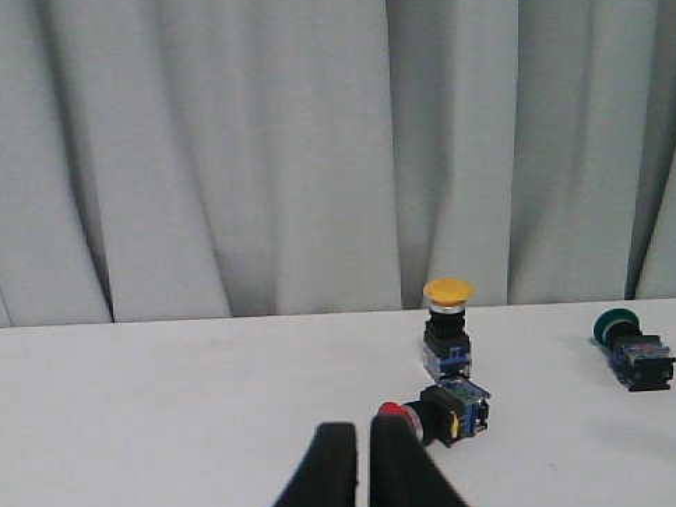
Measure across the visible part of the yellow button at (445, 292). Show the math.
True span ≈ 3.8 cm
Endpoints: (423, 292), (472, 292)
Span in pixels = 472 - 423 = 49 px
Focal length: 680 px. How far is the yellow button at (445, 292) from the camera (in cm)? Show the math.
Distance = focal length · true span / span in pixels = 680 · 3.8 / 49 = 52.7 cm
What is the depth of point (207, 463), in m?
0.477
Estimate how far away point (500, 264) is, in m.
0.665
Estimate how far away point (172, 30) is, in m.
0.565
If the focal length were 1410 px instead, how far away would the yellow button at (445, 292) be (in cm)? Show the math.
Distance = focal length · true span / span in pixels = 1410 · 3.8 / 49 = 109.3 cm
